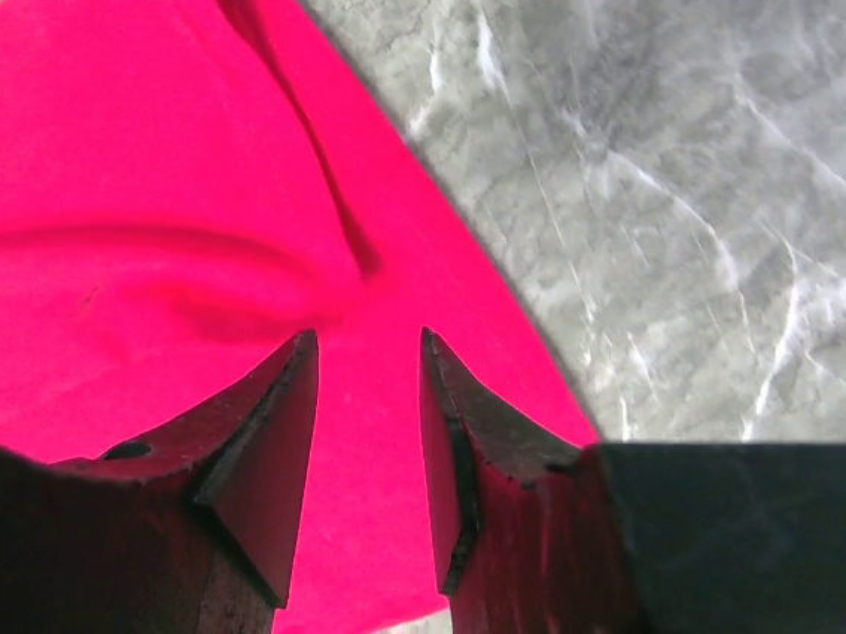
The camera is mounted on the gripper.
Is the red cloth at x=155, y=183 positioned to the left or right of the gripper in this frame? left
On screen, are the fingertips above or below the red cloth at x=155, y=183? below
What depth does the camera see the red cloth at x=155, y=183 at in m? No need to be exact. around 0.20 m
